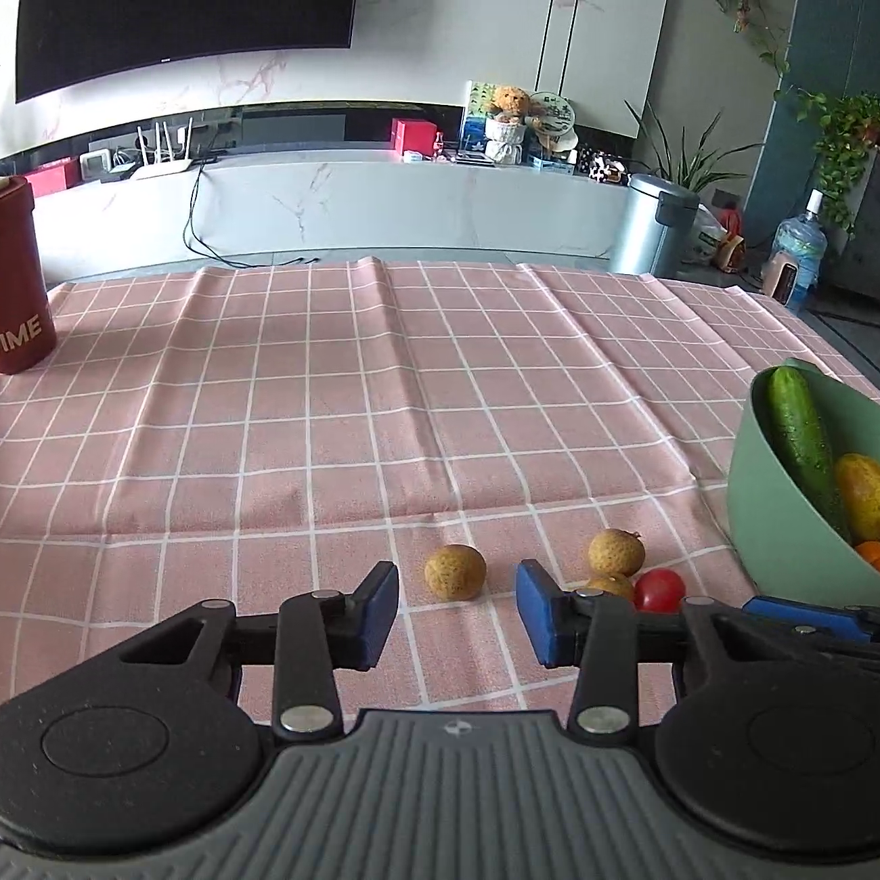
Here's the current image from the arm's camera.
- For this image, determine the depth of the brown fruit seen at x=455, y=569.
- It's about 21.3 cm away.
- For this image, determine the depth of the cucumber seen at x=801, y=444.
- It's about 24.1 cm away.
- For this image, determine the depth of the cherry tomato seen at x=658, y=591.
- It's about 21.6 cm away.
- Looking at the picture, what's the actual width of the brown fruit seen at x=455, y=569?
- About 2.7 cm.
